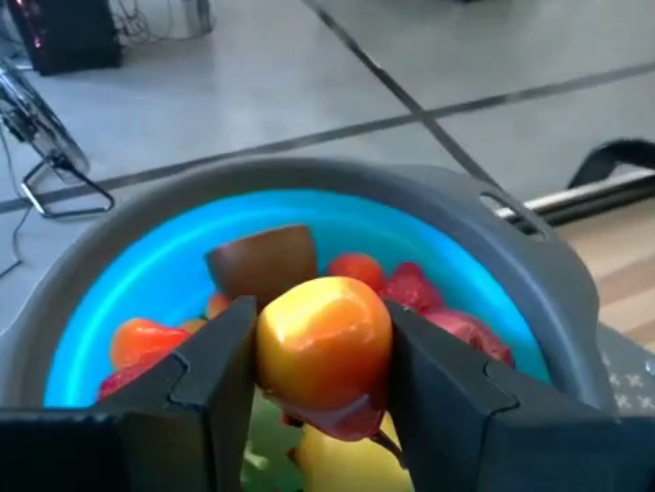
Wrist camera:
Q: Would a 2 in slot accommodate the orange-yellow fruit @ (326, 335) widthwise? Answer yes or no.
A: Yes
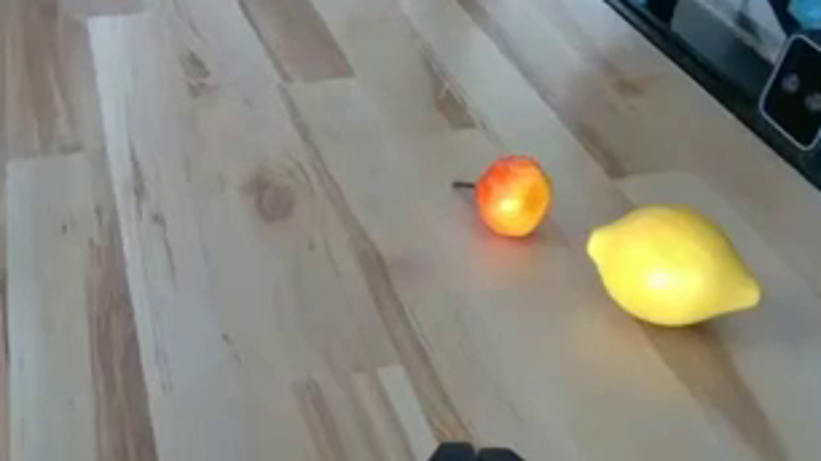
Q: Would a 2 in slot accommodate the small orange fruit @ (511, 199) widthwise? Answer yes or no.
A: Yes
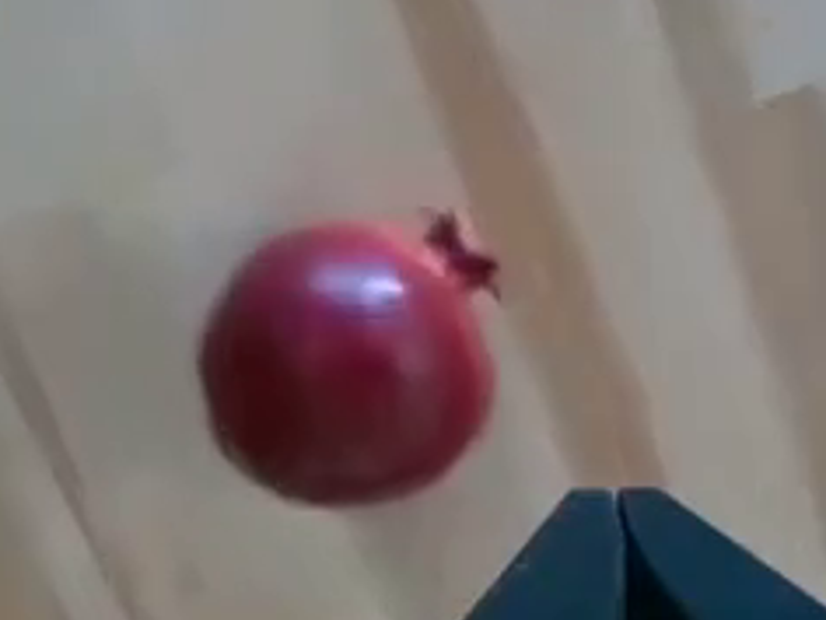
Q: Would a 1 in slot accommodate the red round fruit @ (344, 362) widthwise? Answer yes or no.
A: No
